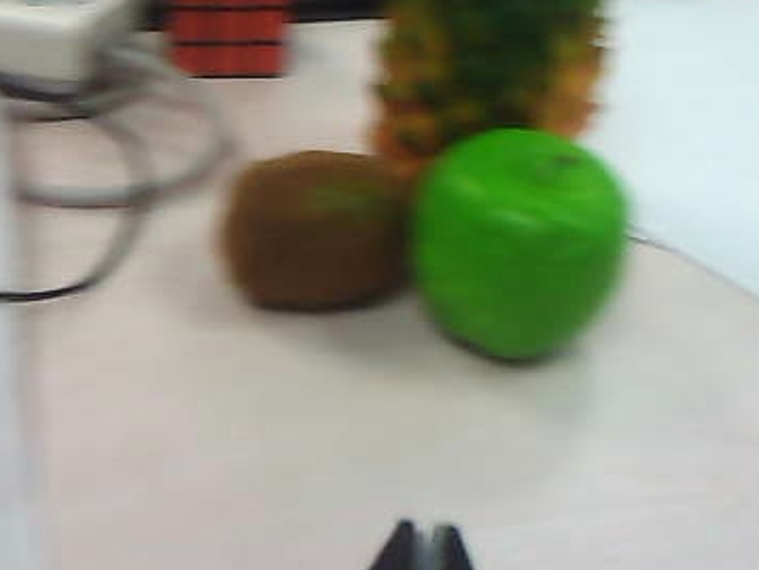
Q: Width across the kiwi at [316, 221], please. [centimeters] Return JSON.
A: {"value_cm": 6.4}
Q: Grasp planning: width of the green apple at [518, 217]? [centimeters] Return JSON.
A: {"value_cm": 7.1}
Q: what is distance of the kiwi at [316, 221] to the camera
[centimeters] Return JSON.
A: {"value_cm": 32.9}
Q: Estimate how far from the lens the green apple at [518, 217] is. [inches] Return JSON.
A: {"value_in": 12.4}
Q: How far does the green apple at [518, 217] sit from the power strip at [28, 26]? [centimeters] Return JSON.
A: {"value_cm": 24.7}
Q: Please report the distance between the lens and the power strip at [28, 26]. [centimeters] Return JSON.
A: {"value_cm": 41.8}
